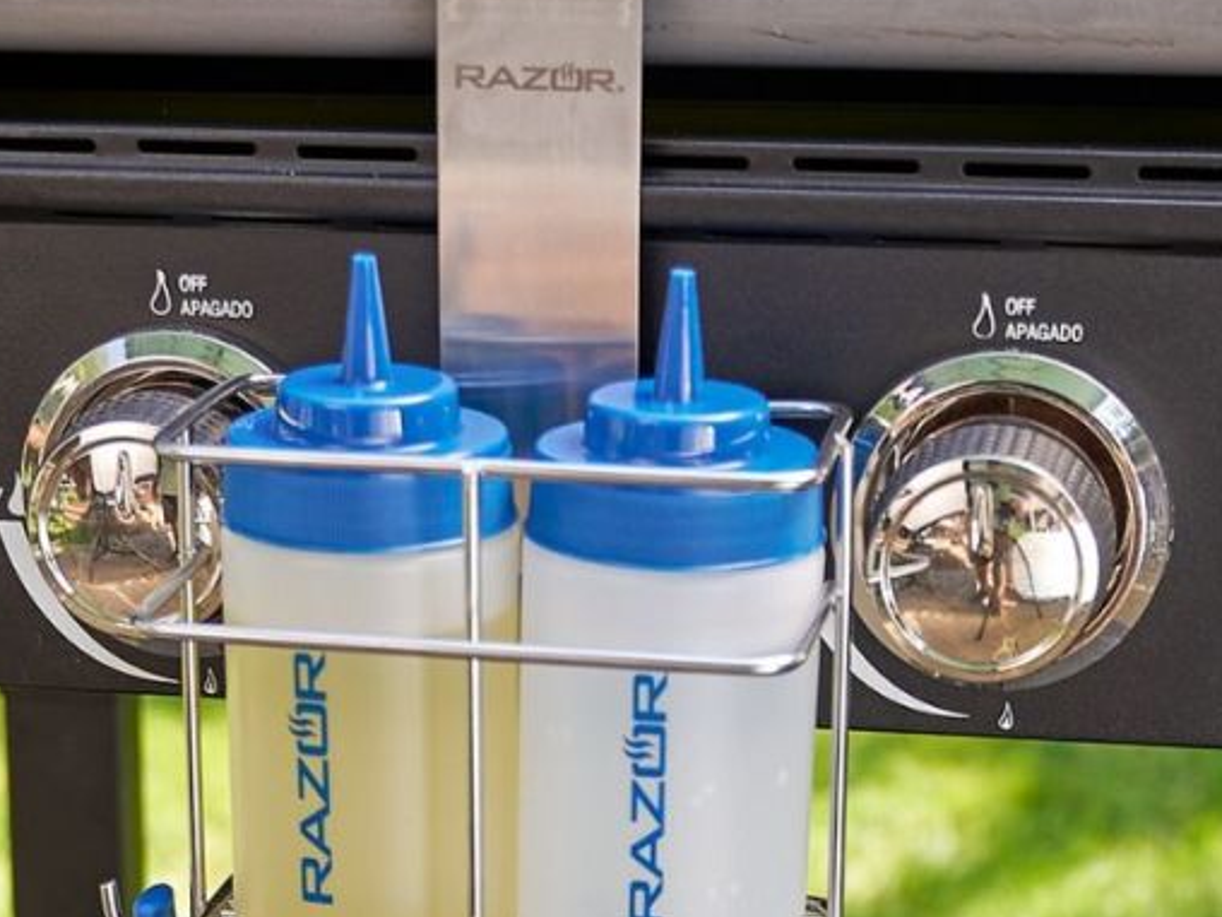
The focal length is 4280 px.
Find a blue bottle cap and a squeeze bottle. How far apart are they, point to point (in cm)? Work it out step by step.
Blue bottle cap: at (686, 441), depth ≈ 108.4 cm
Squeeze bottle: at (669, 744), depth ≈ 111.2 cm
Gap in the image plane ≈ 7.7 cm
Depth gap = 111.2 - 108.4 = 2.8 cm
Total distance = √(gap in the image plane² + depth gap²) = √(7.7² + 2.8²) = 8.2 cm
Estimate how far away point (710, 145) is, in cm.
115.9
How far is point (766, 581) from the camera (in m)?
1.10
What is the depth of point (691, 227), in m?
1.16
